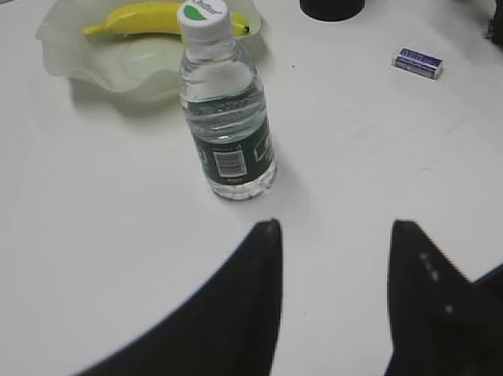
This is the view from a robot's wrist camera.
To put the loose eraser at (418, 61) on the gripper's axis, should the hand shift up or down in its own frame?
Down.
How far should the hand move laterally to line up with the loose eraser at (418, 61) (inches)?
Right by 3.5 in.
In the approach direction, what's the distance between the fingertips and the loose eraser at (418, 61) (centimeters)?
39.7 cm.
